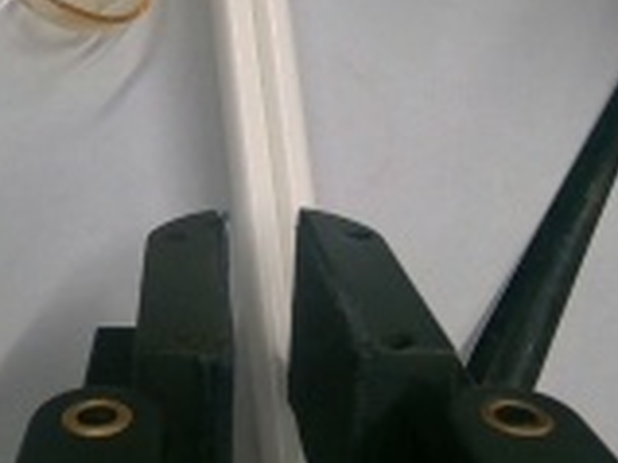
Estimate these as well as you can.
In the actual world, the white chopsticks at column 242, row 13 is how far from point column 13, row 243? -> 0.057 meters
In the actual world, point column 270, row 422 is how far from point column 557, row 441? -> 0.039 meters
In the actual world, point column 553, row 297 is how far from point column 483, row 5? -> 0.070 meters
